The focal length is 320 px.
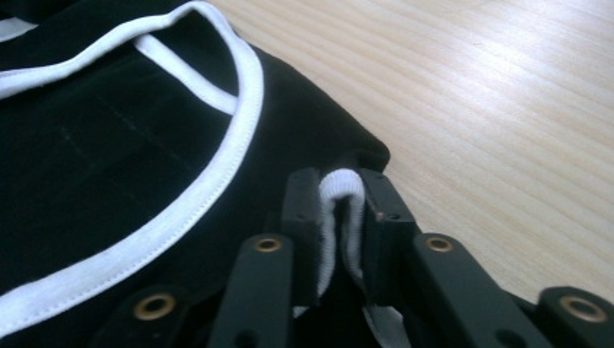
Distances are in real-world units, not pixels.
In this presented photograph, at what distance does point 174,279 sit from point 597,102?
0.19 meters

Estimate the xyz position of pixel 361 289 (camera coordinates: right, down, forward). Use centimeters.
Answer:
(1.5, 3.1, 8.5)

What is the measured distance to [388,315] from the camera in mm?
80

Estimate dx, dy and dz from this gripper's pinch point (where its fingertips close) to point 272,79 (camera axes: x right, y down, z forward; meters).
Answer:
(-0.023, -0.047, 0.021)

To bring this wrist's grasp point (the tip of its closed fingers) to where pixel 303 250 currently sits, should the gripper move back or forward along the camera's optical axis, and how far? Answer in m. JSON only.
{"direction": "back", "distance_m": 0.041}

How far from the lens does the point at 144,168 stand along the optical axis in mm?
110

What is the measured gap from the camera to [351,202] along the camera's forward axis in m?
0.09

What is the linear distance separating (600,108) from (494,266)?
9.5 centimetres

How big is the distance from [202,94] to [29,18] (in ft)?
0.42

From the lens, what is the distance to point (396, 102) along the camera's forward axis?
0.14 metres

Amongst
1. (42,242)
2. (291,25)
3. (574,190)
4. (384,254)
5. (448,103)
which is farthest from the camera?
(291,25)

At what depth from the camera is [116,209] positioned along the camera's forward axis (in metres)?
0.10

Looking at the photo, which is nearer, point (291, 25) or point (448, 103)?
point (448, 103)

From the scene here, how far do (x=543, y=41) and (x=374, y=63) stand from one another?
0.09 meters

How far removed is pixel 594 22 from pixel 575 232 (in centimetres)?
12.8

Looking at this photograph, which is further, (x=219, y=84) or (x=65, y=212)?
(x=219, y=84)

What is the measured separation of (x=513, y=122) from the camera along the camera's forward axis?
136mm

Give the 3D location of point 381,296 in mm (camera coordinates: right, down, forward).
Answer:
(18, 30, 76)

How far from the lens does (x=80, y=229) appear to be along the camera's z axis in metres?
0.10

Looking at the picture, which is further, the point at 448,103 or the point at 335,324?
the point at 448,103

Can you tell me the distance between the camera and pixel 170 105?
134 millimetres

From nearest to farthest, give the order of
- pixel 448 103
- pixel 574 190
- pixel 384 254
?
pixel 384 254
pixel 574 190
pixel 448 103

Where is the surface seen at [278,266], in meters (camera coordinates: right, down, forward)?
(-0.005, 0.018, 0.062)

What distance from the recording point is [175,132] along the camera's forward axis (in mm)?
123

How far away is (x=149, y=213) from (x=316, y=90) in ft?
0.25

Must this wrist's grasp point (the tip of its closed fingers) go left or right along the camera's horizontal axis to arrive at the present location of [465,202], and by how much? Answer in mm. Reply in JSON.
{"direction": "right", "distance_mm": 51}

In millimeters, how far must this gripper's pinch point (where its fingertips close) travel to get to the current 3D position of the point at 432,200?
40
